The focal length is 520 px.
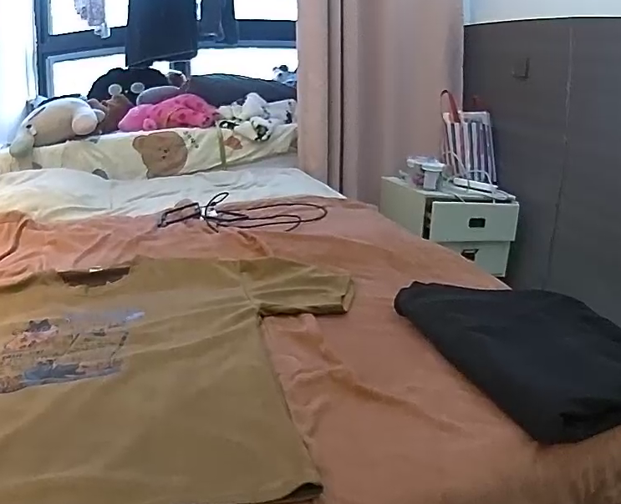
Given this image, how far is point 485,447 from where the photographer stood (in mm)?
379

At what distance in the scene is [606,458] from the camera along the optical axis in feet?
1.299

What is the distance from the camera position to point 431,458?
368mm

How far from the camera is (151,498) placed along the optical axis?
30.0 centimetres

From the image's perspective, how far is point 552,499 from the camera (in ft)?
1.231

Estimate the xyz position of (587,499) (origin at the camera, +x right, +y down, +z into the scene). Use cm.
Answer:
(25.9, 20.8, 39.9)

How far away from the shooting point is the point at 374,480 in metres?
0.346

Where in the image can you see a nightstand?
(454,223)

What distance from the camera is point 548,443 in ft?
1.261

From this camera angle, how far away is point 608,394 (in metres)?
0.402
